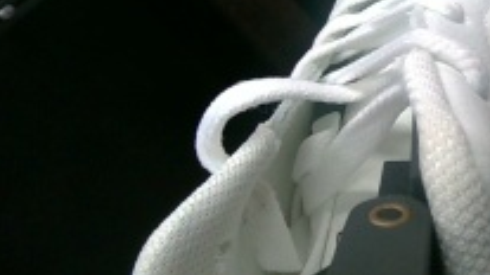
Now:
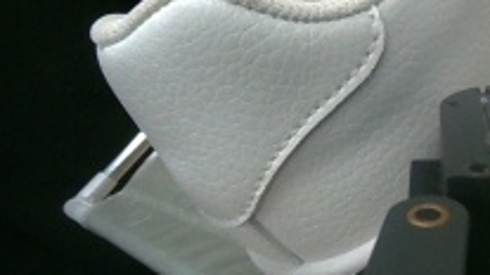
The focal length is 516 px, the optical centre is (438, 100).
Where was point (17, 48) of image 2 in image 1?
out of view
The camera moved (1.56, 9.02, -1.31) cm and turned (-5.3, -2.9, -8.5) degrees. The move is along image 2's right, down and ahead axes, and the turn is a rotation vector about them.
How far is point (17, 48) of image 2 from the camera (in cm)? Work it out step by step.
In image 1: out of view, so can't triangulate
Depth ≈ 91.4 cm
